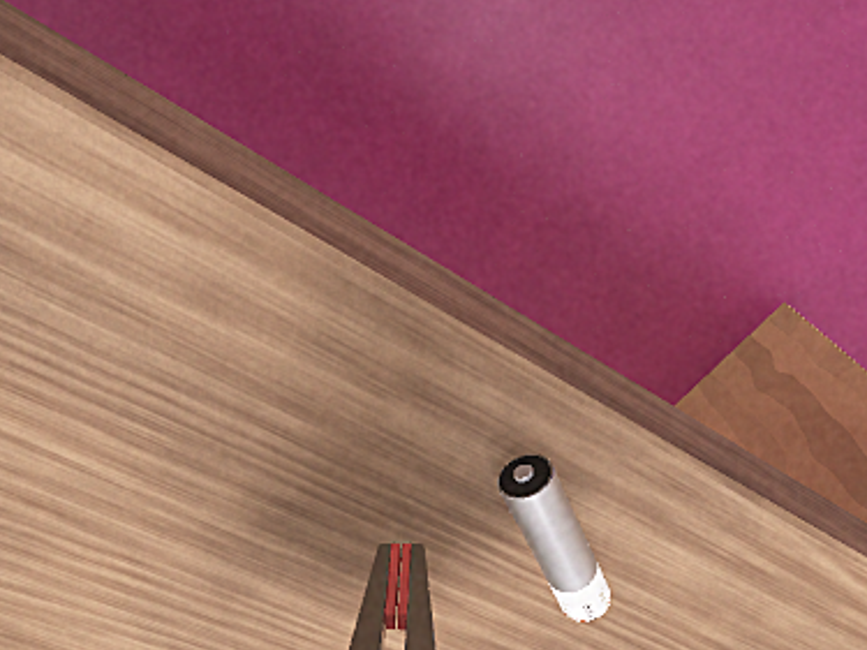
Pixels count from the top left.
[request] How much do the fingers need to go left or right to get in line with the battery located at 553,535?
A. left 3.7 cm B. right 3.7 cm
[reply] B.
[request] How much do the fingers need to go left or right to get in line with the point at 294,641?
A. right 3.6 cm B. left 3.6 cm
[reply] B.
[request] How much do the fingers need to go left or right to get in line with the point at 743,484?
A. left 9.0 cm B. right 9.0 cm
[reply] B.
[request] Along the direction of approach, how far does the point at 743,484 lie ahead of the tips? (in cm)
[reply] 1.0 cm.
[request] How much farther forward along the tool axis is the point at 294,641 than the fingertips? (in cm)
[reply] 1.0 cm.
